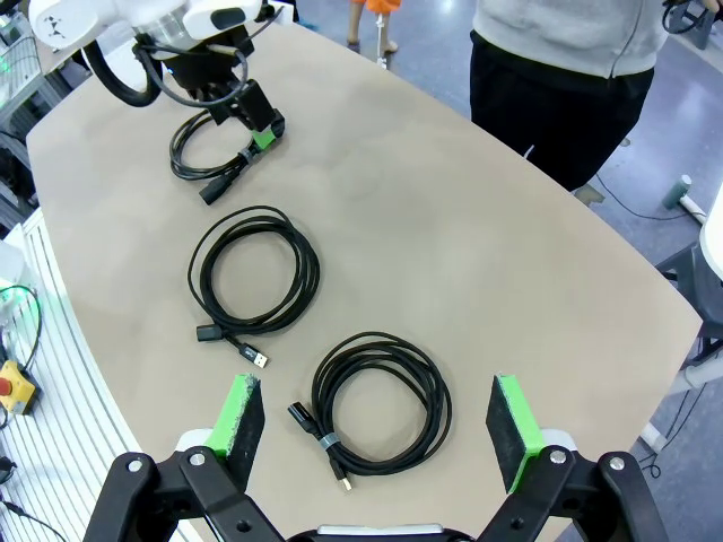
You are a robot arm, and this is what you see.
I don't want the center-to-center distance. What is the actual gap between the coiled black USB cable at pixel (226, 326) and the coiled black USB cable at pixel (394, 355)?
2.0 inches.
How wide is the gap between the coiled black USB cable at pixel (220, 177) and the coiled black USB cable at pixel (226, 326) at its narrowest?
1.1 inches.
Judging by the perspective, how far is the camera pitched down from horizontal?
65°.
